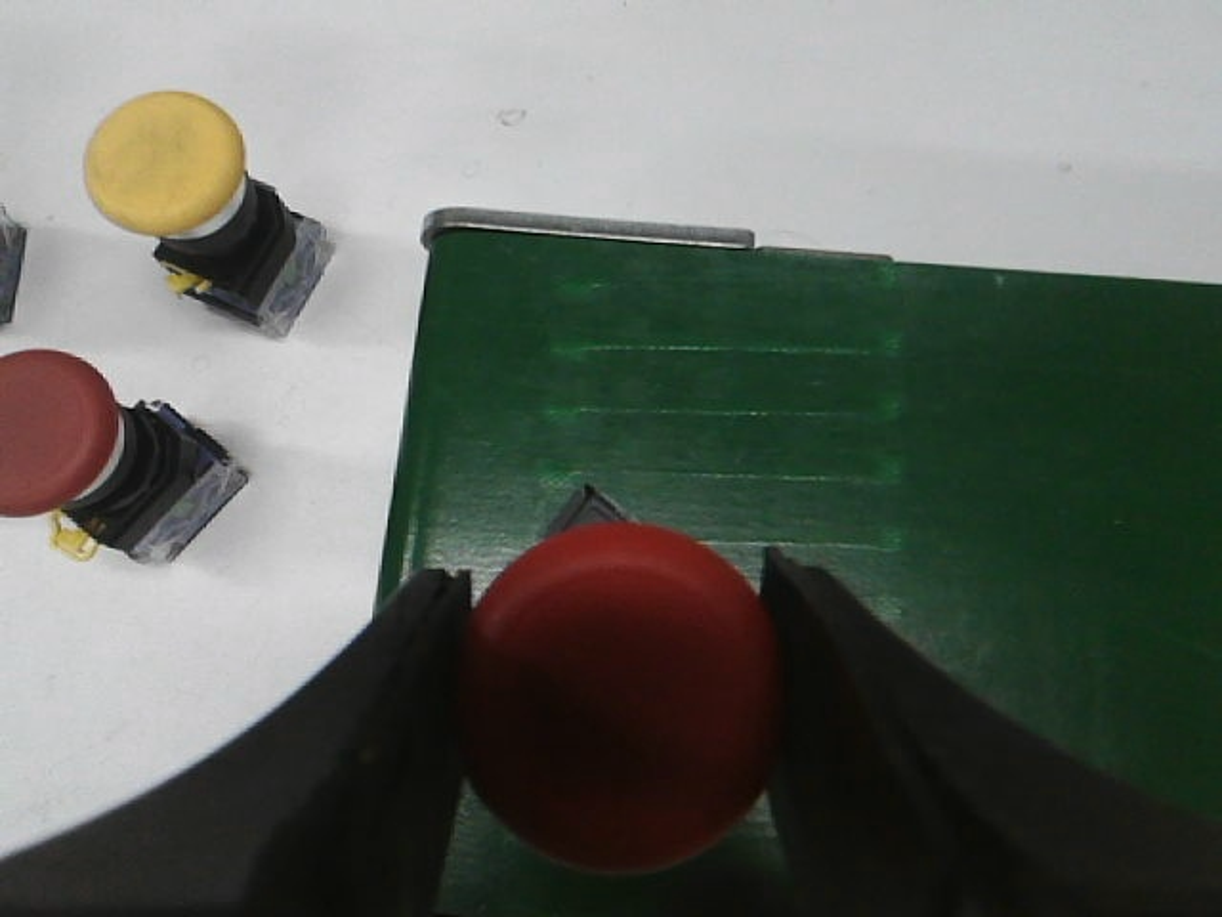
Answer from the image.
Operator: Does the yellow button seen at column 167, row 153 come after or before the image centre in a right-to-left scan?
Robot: After
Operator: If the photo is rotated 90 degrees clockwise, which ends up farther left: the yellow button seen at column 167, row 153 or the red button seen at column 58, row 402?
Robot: The red button
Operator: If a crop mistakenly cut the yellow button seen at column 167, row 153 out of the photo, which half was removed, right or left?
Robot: Left
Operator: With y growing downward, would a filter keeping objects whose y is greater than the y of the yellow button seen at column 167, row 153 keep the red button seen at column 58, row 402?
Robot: Yes
